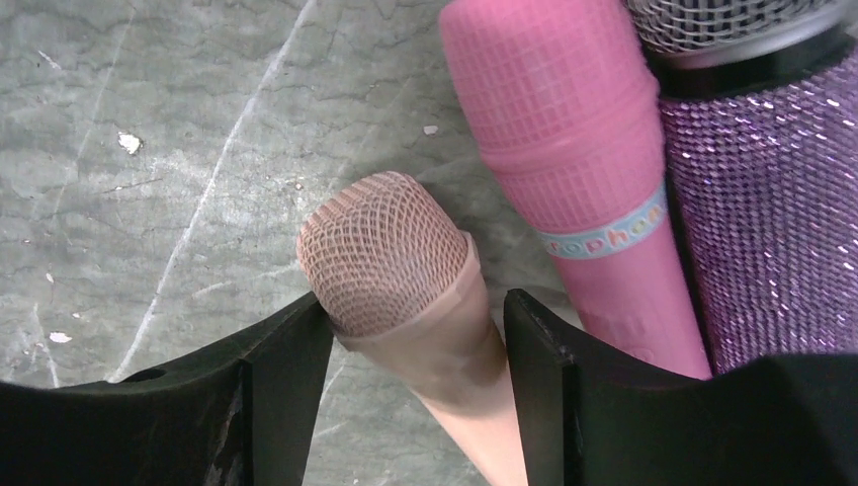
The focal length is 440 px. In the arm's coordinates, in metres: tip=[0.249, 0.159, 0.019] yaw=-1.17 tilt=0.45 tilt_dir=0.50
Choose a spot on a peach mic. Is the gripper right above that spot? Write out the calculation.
Peach mic: pixel (390, 248)
Where the gripper would land: (419, 296)
Offset right in the picture ≈ -0.007 m
Offset up in the picture ≈ 0.028 m
Picture right, in the arm's axes = (cos(yaw), sin(yaw)) = (cos(-1.17), sin(-1.17)) = (0.390, -0.921)
Picture up, in the arm's axes = (-sin(yaw), cos(yaw)) = (0.921, 0.390)
Move = offset right × picture right + offset up × picture up = -0.007 × (0.390, -0.921) + 0.028 × (0.921, 0.390) = (0.023, 0.017) m
Target = tip + move = (0.249, 0.159) + (0.023, 0.017) = (0.272, 0.176) m
Distance to move = √(0.023² + 0.017²) = 0.029 m
Lined up (within 0.02 m)? 0.029 ≥ 0.02, so no
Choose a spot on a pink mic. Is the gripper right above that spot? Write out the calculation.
Pink mic: pixel (567, 111)
Where the gripper would land: (419, 296)
Offset right in the picture ≈ 0.035 m
Offset up in the picture ≈ 0.064 m
Picture right, in the arm's axes = (cos(yaw), sin(yaw)) = (cos(-1.17), sin(-1.17)) = (0.390, -0.921)
Picture up, in the arm's axes = (-sin(yaw), cos(yaw)) = (0.921, 0.390)
Move = offset right × picture right + offset up × picture up = 0.035 × (0.390, -0.921) + 0.064 × (0.921, 0.390) = (0.073, -0.007) m
Target = tip + move = (0.249, 0.159) + (0.073, -0.007) = (0.322, 0.152) m
Distance to move = √(0.073² + (-0.007)²) = 0.073 m
Lined up (within 0.02 m)? 0.073 ≥ 0.02, so no
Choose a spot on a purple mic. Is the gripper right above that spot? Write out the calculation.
Purple mic: pixel (768, 203)
Where the gripper would land: (419, 296)
Offset right in the picture ≈ 0.086 m
Offset up in the picture ≈ 0.043 m
Picture right, in the arm's axes = (cos(yaw), sin(yaw)) = (cos(-1.17), sin(-1.17)) = (0.390, -0.921)
Picture up, in the arm's axes = (-sin(yaw), cos(yaw)) = (0.921, 0.390)
Move = offset right × picture right + offset up × picture up = 0.086 × (0.390, -0.921) + 0.043 × (0.921, 0.390) = (0.073, -0.062) m
Target = tip + move = (0.249, 0.159) + (0.073, -0.062) = (0.322, 0.097) m
Distance to move = √(0.073² + (-0.062)²) = 0.096 m
Lined up (within 0.02 m)? 0.096 ≥ 0.02, so no
